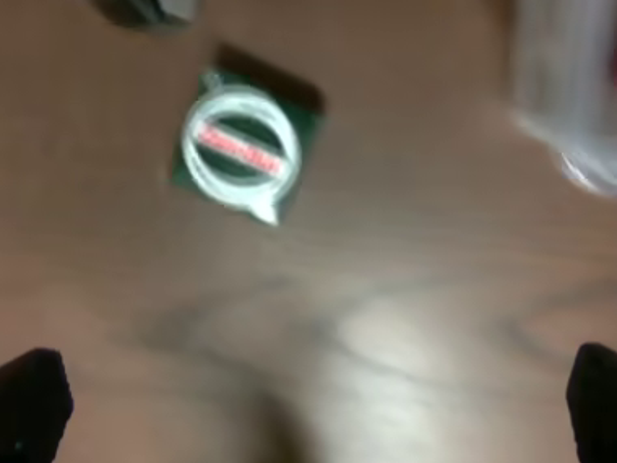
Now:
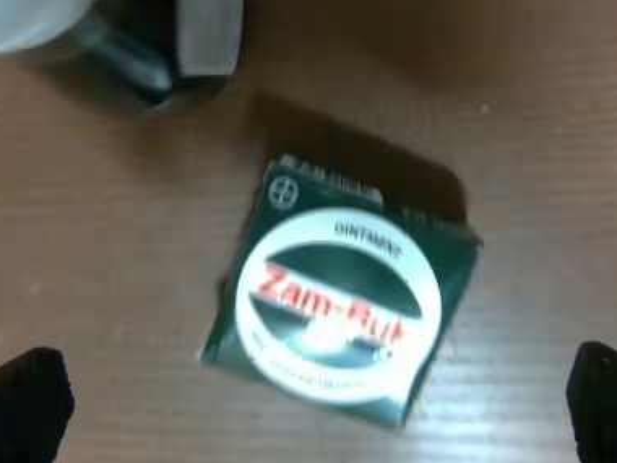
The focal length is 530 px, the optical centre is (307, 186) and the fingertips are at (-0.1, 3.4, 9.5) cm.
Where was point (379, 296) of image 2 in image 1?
[263, 143]
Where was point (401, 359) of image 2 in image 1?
[275, 180]
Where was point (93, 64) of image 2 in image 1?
[124, 2]
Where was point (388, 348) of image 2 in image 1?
[268, 174]
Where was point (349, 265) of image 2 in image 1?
[247, 125]
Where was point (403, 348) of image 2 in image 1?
[275, 173]
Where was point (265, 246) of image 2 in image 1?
[202, 112]
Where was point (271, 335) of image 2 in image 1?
[205, 165]
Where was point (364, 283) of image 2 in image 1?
[255, 135]
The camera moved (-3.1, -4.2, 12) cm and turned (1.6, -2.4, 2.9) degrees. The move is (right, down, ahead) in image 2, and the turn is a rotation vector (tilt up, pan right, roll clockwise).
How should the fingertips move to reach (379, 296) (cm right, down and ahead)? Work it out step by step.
In image 1: (263, 143)
Lens distortion: small
With the camera's turn undone = (263, 143) rotated by (-1.6, 2.4, -2.9) degrees = (284, 160)
Shift in y = 160 - 296 = -136 px
Pixels from centre = 160 - 186 = -26 px
Depth = (focal length * move down - pixels from centre * move ahead) / shift = (530 * (-4.2) - (-26) * 12) / (-136) = (-2226 - (-312)) / (-136) = -1914 / (-136) = 14.1 cm
Right of the camera = (x - centre x) * depth / focal length = (379 - 307) * 14.1 / 530 = 1.9 cm
Down from the camera = (y - centre y) * depth / focal length = (296 - 186) * 14.1 / 530 = 2.9 cm
From the fingertips = (right, down, depth) - fingertips = (1.9, 2.9, 14.1) - (-0.1, 3.4, 9.5) = (2.0, -0.5, 4.6) cm
Would the fingertips close on that exact spot? no
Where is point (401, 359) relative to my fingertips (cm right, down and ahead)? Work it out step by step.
In image 1: (275, 180)
Lens distortion: small
With the camera's turn undone = (275, 180) rotated by (-1.6, 2.4, -2.9) degrees = (297, 196)
Shift in y = 196 - 359 = -163 px
Pixels from centre = 196 - 186 = 10 px
Depth = (focal length * move down - pixels from centre * move ahead) / shift = (530 * (-4.2) - 10 * 12) / (-163) = (-2226 - 120) / (-163) = -2346 / (-163) = 14.4 cm
Right of the camera = (x - centre x) * depth / focal length = (401 - 307) * 14.4 / 530 = 2.6 cm
Down from the camera = (y - centre y) * depth / focal length = (359 - 186) * 14.4 / 530 = 4.7 cm
From the fingertips = (right, down, depth) - fingertips = (2.6, 4.7, 14.4) - (-0.1, 3.4, 9.5) = (2.7, 1.3, 4.9) cm
Would the fingertips close on that exact spot? no
